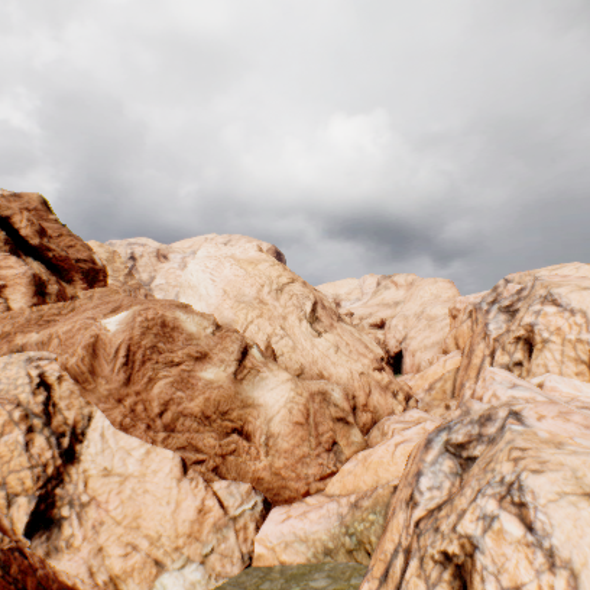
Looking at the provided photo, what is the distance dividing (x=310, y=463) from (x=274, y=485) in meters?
2.40

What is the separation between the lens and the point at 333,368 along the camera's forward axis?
1403 inches

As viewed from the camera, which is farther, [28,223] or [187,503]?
[28,223]

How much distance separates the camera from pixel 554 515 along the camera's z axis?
35.9 ft

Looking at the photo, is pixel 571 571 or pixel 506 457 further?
pixel 506 457

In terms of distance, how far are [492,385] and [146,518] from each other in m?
17.6

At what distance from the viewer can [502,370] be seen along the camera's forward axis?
21.4 metres

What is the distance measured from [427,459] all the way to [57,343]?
2247cm

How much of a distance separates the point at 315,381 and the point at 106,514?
14.1 m

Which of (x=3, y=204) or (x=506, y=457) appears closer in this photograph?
(x=506, y=457)

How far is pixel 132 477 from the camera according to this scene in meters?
25.7

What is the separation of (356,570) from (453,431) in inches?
376

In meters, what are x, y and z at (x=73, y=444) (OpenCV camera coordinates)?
(-11.35, 7.65, 25.84)

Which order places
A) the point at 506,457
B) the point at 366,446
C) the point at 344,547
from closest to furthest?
the point at 506,457 < the point at 344,547 < the point at 366,446

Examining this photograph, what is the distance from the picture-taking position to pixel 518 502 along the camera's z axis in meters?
11.8

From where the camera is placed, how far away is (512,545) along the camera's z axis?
11.3 metres

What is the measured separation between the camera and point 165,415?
89.6 ft

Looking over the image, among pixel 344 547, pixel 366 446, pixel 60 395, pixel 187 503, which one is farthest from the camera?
pixel 366 446

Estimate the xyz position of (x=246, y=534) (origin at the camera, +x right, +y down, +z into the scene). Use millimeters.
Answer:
(-2322, 12150, 25131)

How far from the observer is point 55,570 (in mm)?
20285

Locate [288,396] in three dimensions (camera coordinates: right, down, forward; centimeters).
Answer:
(-25, 617, 2920)

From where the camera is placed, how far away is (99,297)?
36.4m

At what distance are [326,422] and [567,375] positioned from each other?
16.8m
